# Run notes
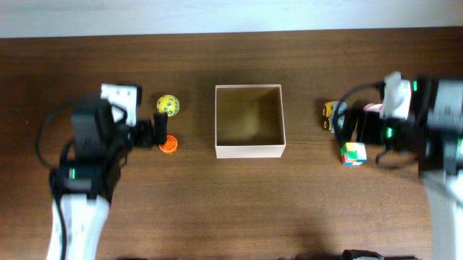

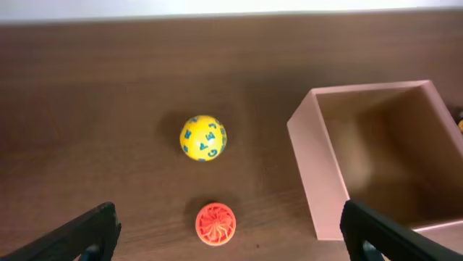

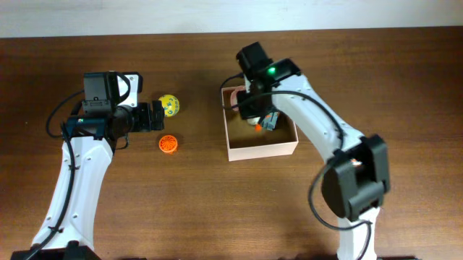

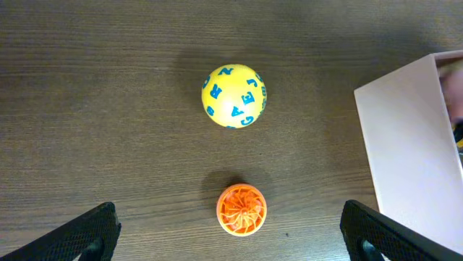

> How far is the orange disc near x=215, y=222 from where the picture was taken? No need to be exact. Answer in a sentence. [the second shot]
The camera is 30 cm from the orange disc near x=215, y=222.
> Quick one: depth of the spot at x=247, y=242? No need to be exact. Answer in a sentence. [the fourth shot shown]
That's 26 cm.
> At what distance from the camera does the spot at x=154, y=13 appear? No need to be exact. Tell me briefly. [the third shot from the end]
Maybe 47 cm.
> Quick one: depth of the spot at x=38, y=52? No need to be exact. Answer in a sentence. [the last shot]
Its depth is about 26 cm.
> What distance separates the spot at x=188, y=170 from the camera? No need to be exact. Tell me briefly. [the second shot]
35 cm.
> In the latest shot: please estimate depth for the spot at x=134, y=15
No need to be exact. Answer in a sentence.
That's 28 cm.
